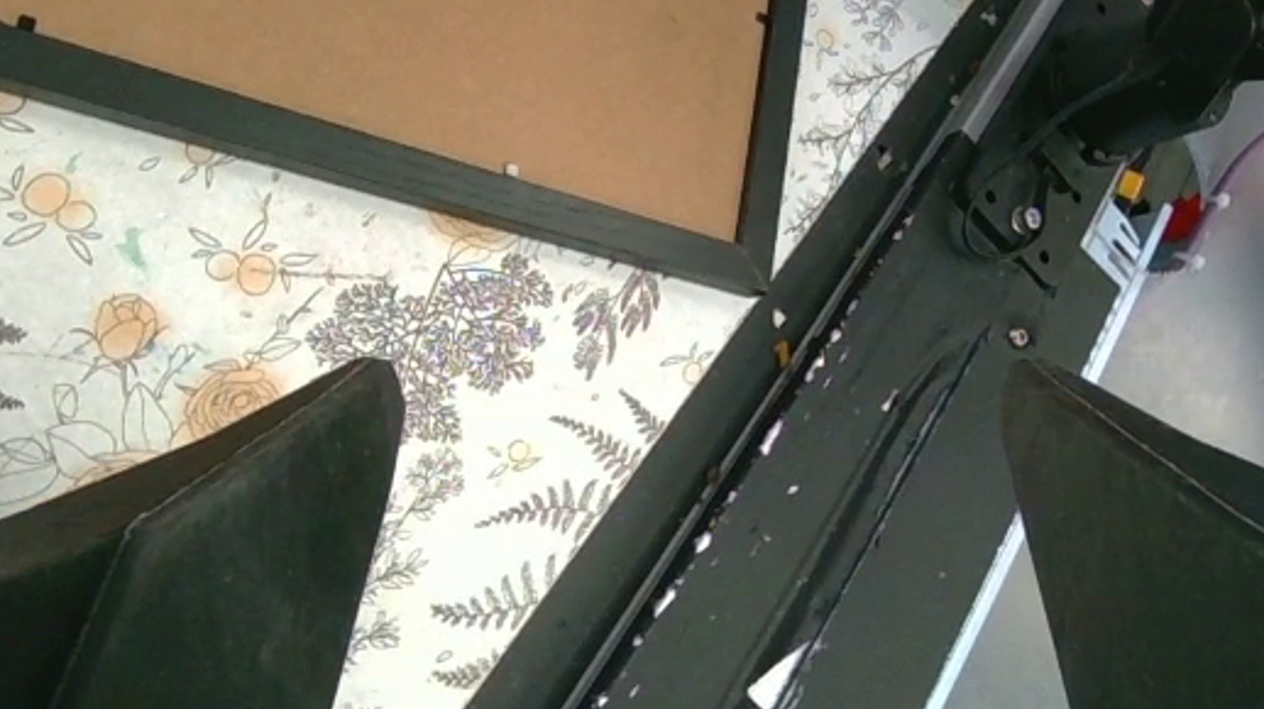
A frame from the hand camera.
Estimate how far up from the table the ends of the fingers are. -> 0.219 meters
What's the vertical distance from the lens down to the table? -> 0.351 meters
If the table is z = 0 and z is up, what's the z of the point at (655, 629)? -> 0.000 meters
